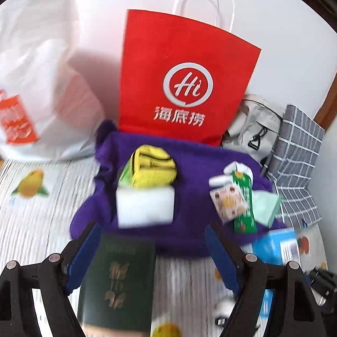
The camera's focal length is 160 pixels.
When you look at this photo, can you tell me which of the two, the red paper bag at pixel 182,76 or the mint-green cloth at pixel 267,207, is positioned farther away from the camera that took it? The mint-green cloth
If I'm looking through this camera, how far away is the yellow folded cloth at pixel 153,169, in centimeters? Around 22.9 cm
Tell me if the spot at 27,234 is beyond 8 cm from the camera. Yep
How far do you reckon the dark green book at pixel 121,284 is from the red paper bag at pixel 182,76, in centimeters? Around 29.7 cm
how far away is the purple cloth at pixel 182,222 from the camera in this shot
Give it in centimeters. Around 25.5 cm
